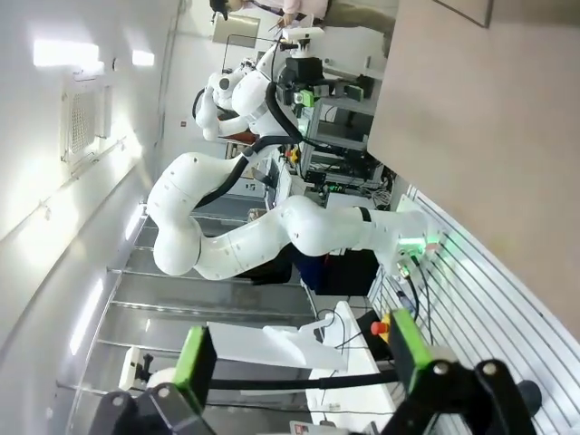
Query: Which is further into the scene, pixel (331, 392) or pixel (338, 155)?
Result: Pixel (338, 155).
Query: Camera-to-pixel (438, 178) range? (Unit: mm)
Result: 627 millimetres.
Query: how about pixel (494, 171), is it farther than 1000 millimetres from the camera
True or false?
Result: False.
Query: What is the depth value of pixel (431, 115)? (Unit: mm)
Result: 652 millimetres.
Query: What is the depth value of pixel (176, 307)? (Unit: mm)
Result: 3339 millimetres.
